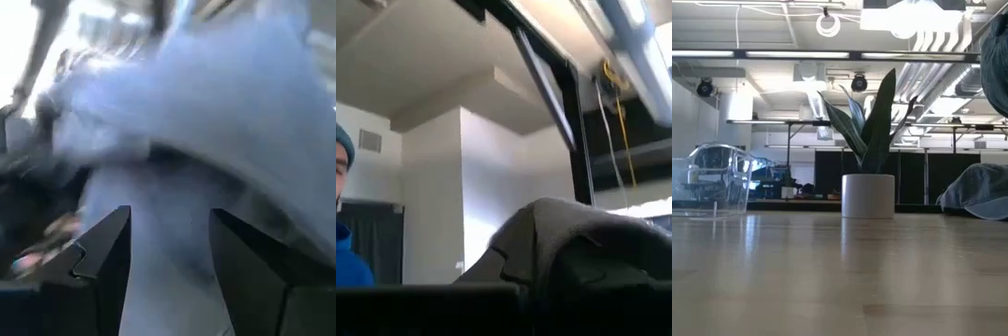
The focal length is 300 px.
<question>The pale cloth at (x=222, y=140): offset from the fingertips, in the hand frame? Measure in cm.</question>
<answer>1.4 centimetres right, 3.1 centimetres up and 0.1 centimetres forward to reach the pale cloth at (x=222, y=140).</answer>
